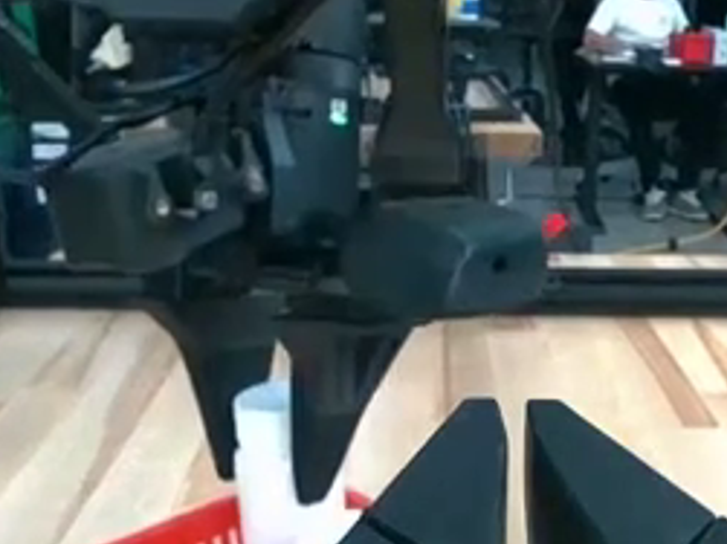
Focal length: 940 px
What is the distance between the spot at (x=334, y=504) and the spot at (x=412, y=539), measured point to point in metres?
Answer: About 0.287 meters.
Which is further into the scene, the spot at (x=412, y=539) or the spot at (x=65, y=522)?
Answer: The spot at (x=65, y=522) is the more distant one.
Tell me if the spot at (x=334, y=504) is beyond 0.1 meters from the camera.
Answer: Yes
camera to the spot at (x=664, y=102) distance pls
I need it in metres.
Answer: About 3.924 meters.
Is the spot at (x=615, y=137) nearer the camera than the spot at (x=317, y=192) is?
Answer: No
